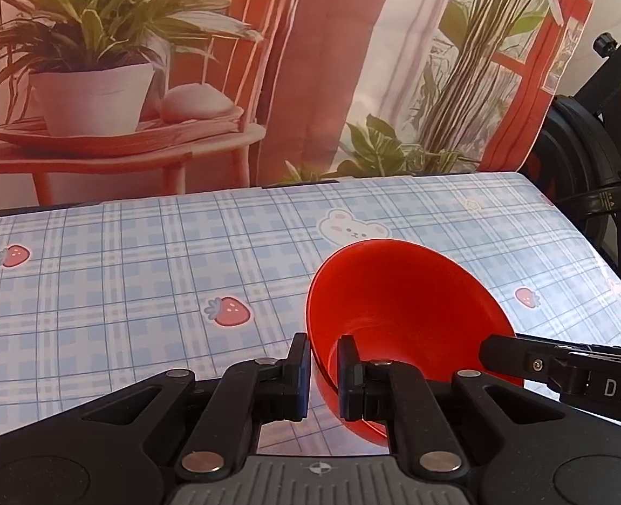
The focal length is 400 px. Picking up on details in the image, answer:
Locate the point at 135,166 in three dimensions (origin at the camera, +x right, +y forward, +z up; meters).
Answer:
(-0.199, 0.415, 0.096)

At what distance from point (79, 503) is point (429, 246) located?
317 mm

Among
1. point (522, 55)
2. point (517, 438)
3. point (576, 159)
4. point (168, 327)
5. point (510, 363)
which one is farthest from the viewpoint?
point (576, 159)

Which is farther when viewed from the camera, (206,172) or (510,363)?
(206,172)

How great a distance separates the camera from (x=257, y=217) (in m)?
0.311

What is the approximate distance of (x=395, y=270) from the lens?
0.643 ft

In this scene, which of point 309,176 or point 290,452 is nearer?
point 290,452

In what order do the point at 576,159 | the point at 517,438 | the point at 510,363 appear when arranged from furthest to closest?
the point at 576,159, the point at 510,363, the point at 517,438

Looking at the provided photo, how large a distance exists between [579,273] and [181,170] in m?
0.461

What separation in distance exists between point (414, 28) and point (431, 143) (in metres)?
0.201

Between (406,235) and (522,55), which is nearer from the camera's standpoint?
(406,235)

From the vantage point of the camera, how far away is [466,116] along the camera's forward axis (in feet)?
1.767

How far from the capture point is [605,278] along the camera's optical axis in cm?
35.9

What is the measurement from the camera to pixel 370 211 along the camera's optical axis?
13.54 inches

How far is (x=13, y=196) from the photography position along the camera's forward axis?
378mm

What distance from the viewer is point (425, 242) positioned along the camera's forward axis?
329mm

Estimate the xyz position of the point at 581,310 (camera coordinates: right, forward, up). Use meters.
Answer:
(0.257, 0.314, -0.056)

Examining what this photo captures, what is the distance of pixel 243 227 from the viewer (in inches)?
11.82

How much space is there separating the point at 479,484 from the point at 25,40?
42.3 cm

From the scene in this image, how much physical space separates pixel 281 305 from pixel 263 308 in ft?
0.041

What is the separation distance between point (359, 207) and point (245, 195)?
0.098 m

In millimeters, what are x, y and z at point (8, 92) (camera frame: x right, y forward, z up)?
(-300, 287, 156)

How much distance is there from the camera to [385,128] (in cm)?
52.0
